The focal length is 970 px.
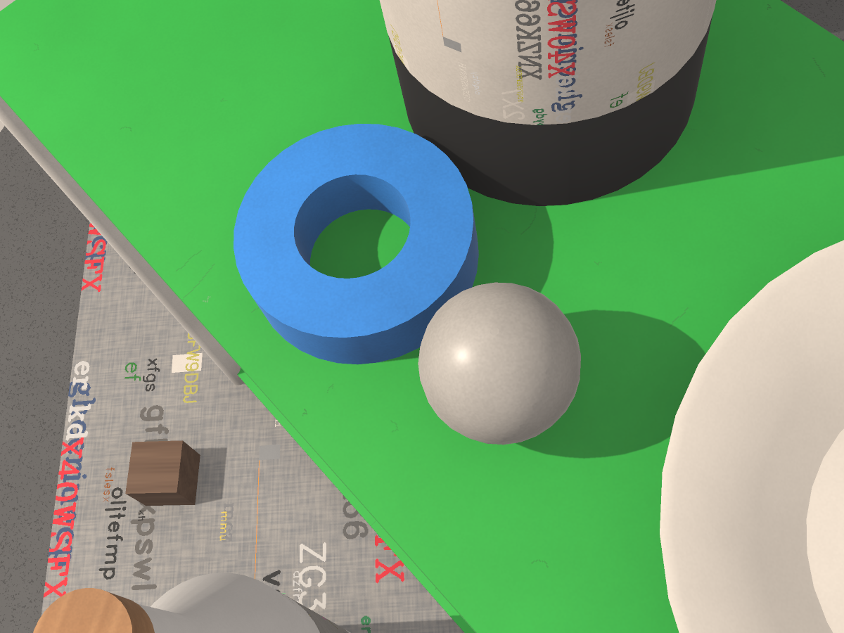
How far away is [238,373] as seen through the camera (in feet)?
2.015

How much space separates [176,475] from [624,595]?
1.295 ft

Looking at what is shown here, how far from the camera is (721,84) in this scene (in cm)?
28.7

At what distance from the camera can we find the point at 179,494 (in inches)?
22.63

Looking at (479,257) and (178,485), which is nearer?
(479,257)

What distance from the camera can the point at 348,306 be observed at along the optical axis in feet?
0.825

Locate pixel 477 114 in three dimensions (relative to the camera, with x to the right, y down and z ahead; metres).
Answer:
(0.014, -0.051, 0.245)

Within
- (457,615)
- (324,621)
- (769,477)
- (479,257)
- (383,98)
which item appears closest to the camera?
(769,477)

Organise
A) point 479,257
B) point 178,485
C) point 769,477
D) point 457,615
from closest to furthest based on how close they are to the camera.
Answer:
1. point 769,477
2. point 479,257
3. point 457,615
4. point 178,485

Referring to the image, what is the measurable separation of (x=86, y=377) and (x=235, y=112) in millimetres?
391

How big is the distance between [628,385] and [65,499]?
1.523ft

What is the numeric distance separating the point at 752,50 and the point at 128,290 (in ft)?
1.598

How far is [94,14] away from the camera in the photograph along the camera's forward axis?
1.084ft

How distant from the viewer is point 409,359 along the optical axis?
26.4 centimetres

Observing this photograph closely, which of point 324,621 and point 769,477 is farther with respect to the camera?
point 324,621

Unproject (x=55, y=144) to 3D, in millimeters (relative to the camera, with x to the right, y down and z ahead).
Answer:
(-117, -55, 310)

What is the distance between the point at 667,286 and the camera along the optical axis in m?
0.263

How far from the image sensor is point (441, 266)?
25.3cm

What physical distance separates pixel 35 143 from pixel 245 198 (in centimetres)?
15.4

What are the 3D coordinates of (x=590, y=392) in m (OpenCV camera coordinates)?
(0.044, 0.020, 0.254)

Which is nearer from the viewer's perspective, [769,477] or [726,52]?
[769,477]

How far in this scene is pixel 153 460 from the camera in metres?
0.581

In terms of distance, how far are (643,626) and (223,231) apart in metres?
0.160
